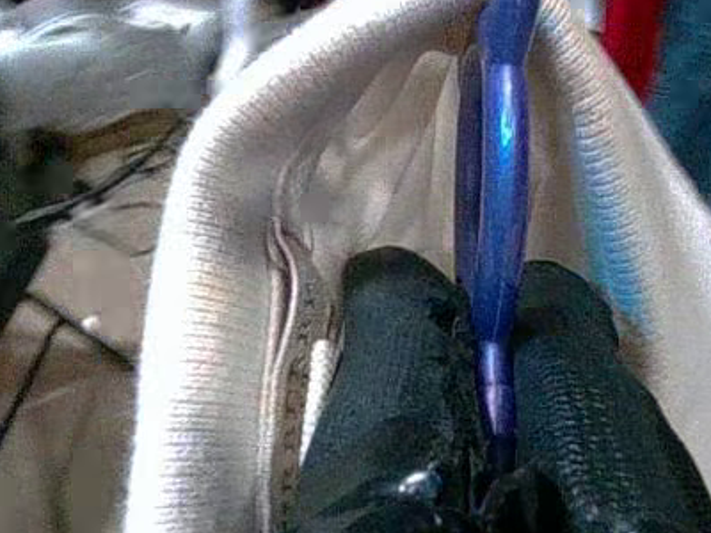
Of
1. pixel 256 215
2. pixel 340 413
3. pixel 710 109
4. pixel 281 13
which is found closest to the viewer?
pixel 340 413

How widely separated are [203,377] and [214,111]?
30 millimetres

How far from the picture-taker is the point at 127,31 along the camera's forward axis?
1.104 feet

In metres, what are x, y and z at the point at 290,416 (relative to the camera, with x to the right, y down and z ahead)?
(-0.008, 0.017, 0.086)

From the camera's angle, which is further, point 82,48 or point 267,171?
point 82,48

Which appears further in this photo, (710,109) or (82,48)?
(710,109)

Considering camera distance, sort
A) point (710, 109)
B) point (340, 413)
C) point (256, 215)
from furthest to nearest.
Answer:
point (710, 109) > point (256, 215) > point (340, 413)

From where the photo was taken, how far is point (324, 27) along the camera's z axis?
0.084m

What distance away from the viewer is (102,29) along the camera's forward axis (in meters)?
0.337

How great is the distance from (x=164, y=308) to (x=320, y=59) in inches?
1.32

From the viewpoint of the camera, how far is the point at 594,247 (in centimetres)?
9.8

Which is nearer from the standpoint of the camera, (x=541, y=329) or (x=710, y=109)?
(x=541, y=329)

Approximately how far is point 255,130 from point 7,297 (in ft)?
3.200

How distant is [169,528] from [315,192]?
0.045 metres

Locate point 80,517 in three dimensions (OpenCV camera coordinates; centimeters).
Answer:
(-41.1, 37.6, 114.2)

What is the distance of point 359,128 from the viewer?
10.3 cm

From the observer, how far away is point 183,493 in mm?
75

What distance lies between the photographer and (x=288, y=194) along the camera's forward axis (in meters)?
0.093

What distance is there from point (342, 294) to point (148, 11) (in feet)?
0.953

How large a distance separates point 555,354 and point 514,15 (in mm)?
38

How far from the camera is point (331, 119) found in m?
0.092

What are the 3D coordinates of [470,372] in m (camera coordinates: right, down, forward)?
(0.011, 0.010, 0.070)

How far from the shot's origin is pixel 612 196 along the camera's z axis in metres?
0.095
